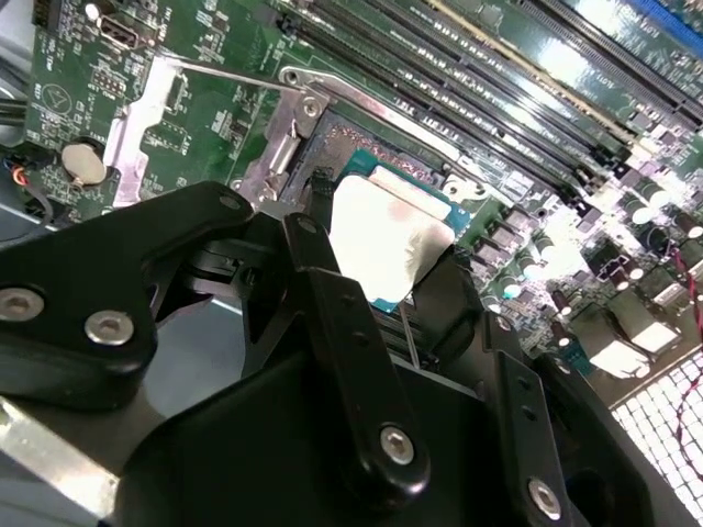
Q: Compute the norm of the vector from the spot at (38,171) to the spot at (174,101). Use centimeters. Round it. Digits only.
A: 8
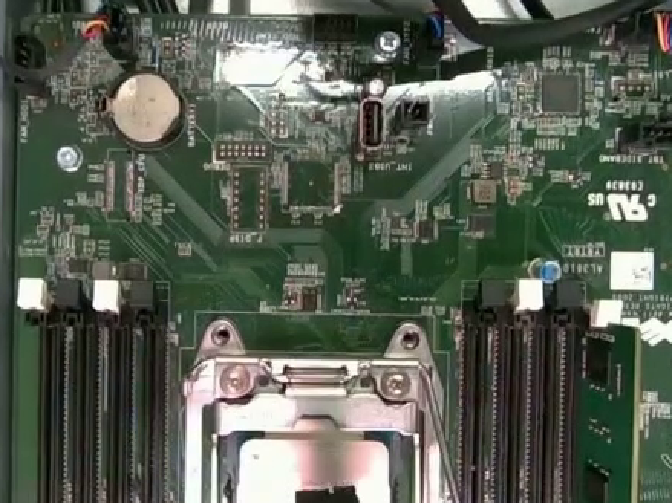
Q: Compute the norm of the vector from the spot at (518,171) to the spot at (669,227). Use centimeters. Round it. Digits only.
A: 5
